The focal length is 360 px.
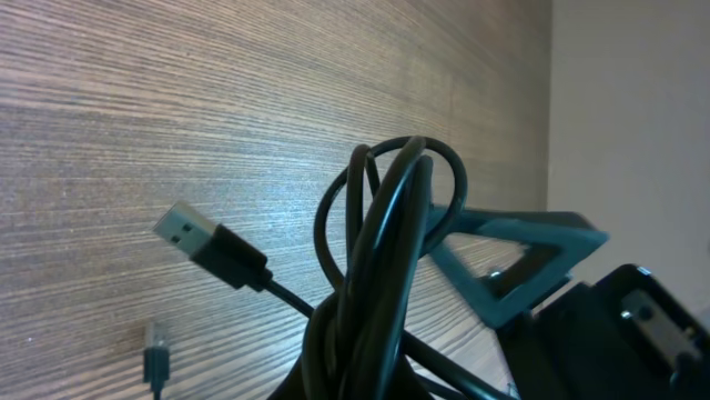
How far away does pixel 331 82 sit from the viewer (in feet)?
0.943

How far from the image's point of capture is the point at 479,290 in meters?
0.159

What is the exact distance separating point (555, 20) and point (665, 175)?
0.385 meters

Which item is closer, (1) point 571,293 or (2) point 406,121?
(1) point 571,293

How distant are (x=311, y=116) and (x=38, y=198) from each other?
0.558ft

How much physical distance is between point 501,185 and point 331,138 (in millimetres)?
391

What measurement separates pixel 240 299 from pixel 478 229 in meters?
0.164

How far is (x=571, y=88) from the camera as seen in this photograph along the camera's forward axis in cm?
75.1

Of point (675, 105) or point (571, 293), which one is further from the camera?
point (675, 105)

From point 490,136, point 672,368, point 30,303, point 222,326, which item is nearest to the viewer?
point 672,368

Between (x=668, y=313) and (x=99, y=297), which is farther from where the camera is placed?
(x=99, y=297)

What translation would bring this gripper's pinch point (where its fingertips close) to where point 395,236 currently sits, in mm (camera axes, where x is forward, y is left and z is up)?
(-13, -10, 26)

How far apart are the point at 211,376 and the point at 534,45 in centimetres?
75.0

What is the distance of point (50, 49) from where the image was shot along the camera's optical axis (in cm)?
15.8

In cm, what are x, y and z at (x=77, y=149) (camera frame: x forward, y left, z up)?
(16.7, 13.1, 2.4)

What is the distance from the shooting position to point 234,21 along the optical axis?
8.79 inches

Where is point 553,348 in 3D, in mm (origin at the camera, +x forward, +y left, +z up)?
(152, -84, -63)

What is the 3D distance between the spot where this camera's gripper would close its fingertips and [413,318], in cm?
32.2

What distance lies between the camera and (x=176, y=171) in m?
0.202

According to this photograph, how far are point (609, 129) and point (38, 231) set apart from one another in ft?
2.834

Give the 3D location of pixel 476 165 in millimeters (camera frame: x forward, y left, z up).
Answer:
(502, -168, 50)

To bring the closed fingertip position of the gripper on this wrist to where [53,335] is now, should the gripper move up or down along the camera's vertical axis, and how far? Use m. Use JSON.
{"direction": "down", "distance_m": 0.028}

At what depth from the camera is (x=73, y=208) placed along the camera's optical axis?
0.167m

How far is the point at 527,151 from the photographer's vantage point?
0.675m

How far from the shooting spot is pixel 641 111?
0.674 m

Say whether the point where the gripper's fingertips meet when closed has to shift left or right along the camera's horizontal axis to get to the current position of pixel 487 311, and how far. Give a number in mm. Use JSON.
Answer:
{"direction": "right", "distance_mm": 61}

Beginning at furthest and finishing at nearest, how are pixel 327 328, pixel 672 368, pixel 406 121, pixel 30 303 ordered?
pixel 406 121 → pixel 30 303 → pixel 672 368 → pixel 327 328
